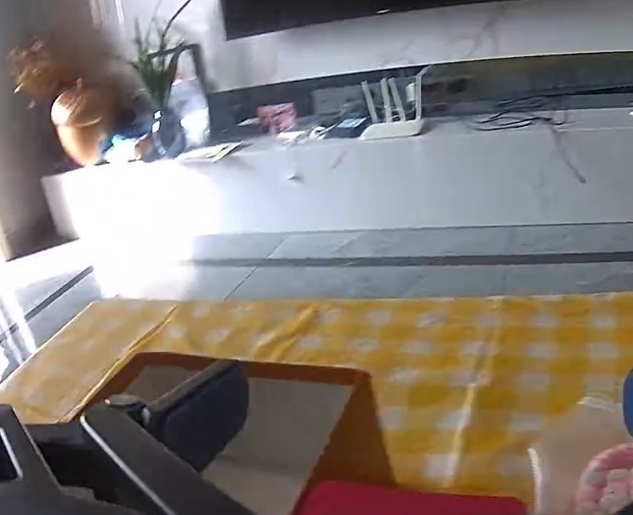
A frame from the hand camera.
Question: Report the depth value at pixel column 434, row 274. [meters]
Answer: 1.627 m

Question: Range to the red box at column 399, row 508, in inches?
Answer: 11.6 in

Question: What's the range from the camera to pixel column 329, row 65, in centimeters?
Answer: 205.4 cm

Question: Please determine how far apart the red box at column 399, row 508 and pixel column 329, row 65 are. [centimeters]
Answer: 193.2 cm

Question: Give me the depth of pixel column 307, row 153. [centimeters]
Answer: 194.6 cm

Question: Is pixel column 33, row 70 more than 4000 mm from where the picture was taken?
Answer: no

